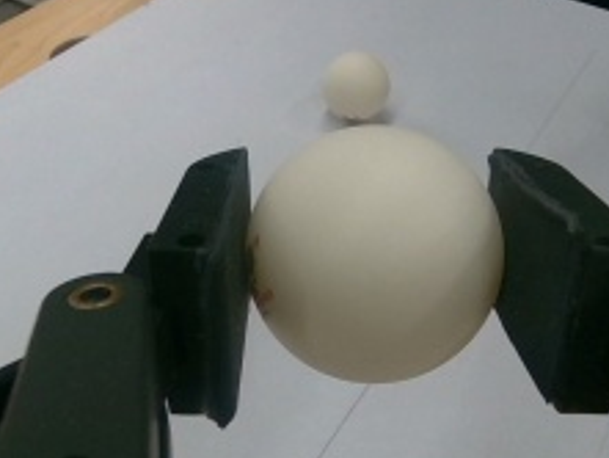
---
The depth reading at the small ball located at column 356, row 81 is 34cm.
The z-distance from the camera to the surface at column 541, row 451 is 23cm.
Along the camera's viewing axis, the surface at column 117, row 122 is 37cm out.
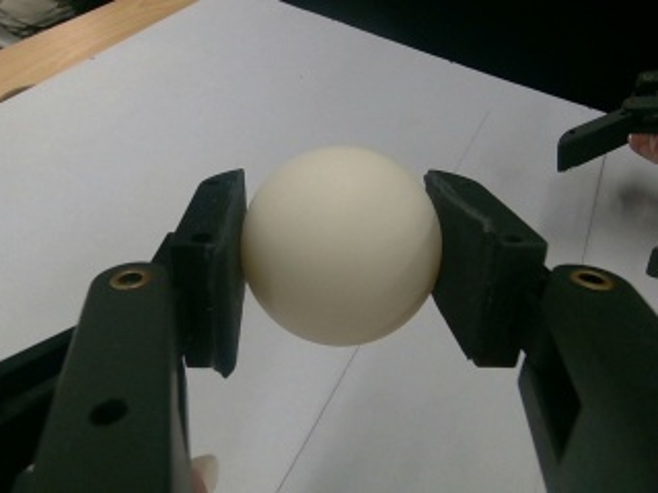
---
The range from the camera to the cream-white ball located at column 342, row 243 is 9cm.
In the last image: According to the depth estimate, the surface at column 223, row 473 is 17cm from the camera.
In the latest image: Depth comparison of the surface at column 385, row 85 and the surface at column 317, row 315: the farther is the surface at column 385, row 85.
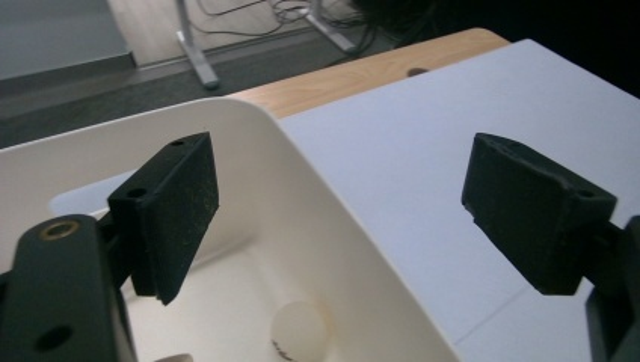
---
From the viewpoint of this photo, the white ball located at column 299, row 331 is 23cm away.
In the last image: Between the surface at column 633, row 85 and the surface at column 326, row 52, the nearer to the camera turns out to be the surface at column 633, row 85.
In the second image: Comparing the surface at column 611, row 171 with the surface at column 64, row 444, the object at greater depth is the surface at column 611, row 171.
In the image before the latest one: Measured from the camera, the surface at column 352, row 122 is 34cm away.
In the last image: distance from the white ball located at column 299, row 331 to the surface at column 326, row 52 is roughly 186cm
